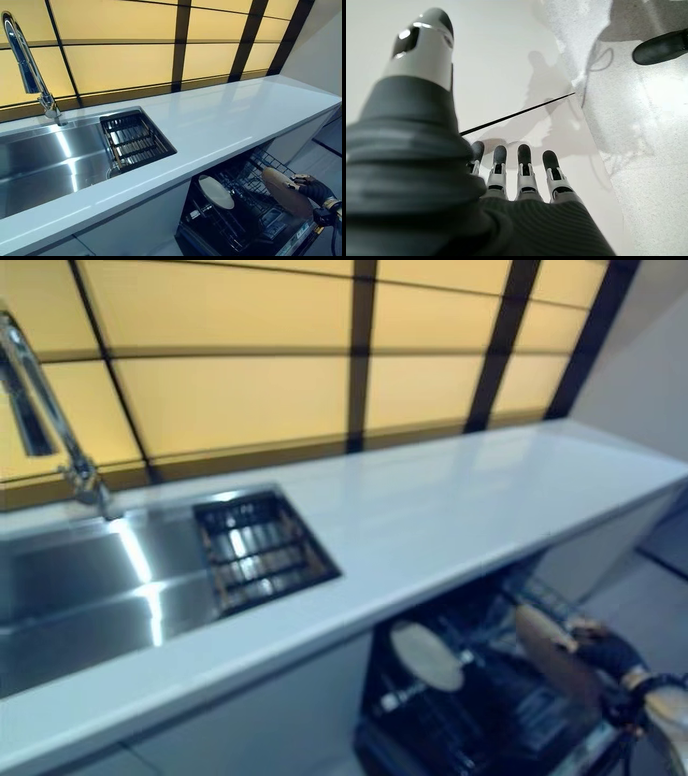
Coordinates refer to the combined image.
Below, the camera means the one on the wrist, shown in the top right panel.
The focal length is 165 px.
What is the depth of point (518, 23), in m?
0.317
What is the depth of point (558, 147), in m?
0.287
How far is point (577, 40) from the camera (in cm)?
56.8
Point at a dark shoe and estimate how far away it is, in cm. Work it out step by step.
Pixel: (661, 47)
Edge pixels: (657, 36), (665, 61)
Apparent span = √((665 - 657)² + (61 - 36)²) = 26 px
Actual span ≈ 7.1 cm
Depth = focal length · actual span / apparent span = 165 · 7.1 / 26 = 45.1 cm
